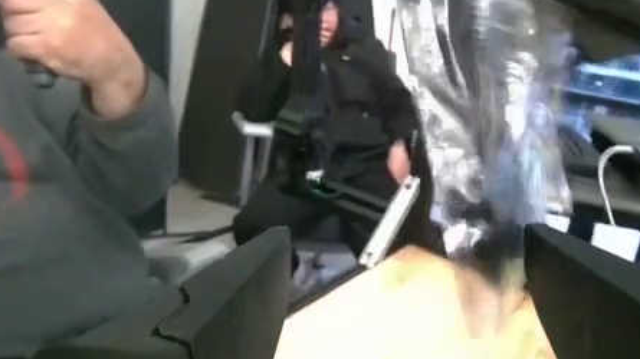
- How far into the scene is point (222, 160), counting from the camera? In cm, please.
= 292.7
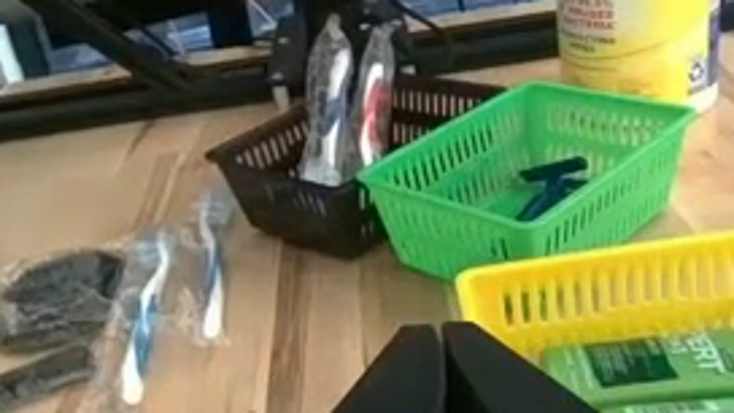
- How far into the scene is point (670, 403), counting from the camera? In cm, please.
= 31.6
